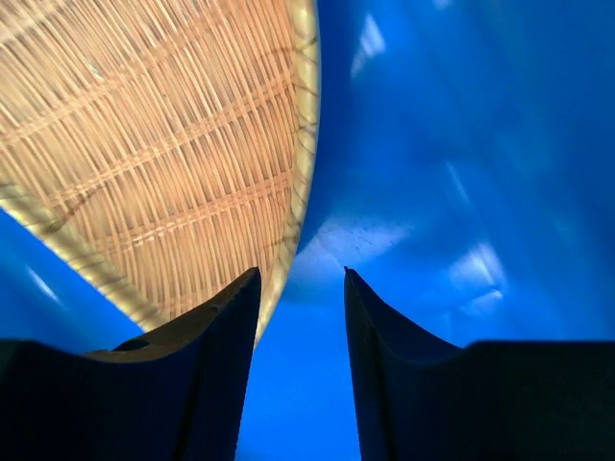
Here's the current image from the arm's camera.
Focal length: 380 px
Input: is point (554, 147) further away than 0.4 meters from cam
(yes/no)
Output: no
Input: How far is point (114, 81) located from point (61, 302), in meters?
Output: 0.192 meters
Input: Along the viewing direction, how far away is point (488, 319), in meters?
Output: 0.210 meters
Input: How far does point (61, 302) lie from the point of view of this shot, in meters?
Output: 0.283 meters
